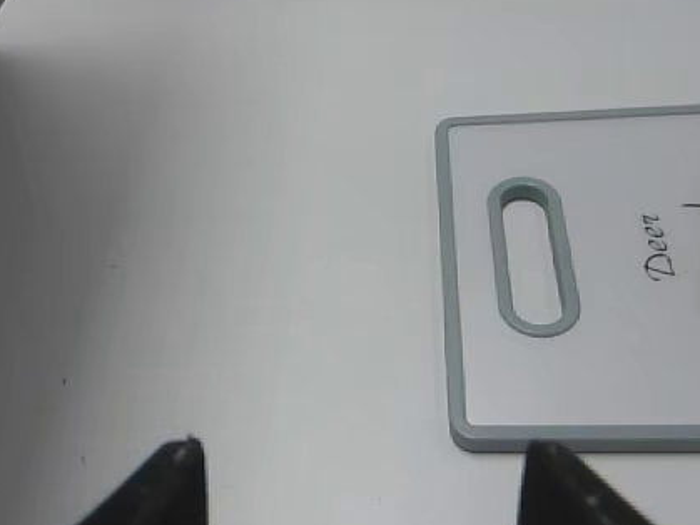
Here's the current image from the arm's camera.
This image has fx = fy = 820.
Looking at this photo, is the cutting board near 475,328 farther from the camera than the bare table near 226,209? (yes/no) no
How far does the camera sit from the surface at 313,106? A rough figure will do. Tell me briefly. Depth: 548 millimetres.
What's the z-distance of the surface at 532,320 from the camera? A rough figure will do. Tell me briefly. Somewhere near 414 millimetres.
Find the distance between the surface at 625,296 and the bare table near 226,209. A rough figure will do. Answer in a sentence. It comes to 231 millimetres.
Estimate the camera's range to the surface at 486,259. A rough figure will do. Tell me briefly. Somewhere near 441 millimetres.
